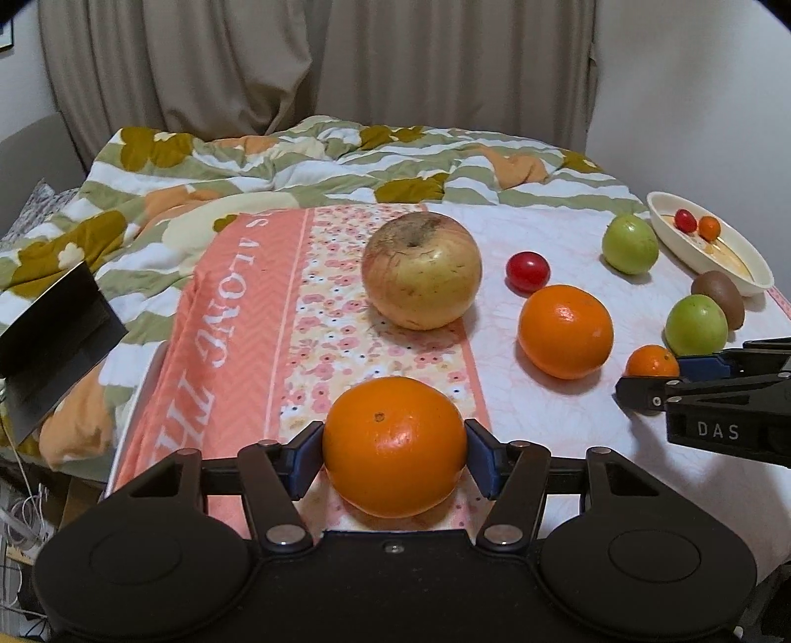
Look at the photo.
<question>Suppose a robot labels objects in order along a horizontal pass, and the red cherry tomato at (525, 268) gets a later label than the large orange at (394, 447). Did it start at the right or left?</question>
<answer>left</answer>
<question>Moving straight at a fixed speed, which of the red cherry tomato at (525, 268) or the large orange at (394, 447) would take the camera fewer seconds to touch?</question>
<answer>the large orange</answer>
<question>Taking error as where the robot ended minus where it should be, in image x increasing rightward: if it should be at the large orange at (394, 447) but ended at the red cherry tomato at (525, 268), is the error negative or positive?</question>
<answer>positive</answer>
